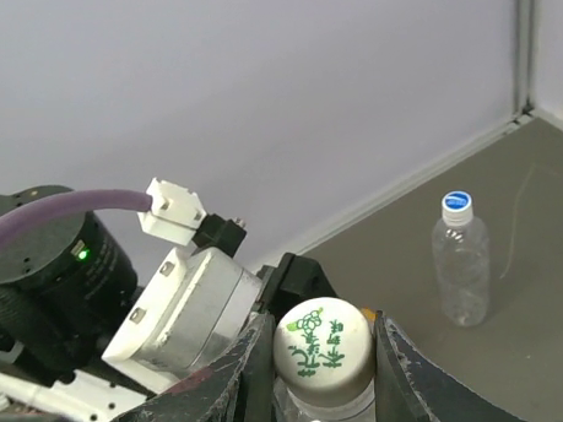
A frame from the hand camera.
Operator: If someone claimed the white cap at pixel column 456, row 203 is larger than the bottle at pixel column 459, row 237, would they be in error?
Robot: yes
Operator: With only a small cloth at hand, which would be harder to cover completely, the white cap at pixel column 456, row 203 or the bottle at pixel column 459, row 237?
Robot: the bottle
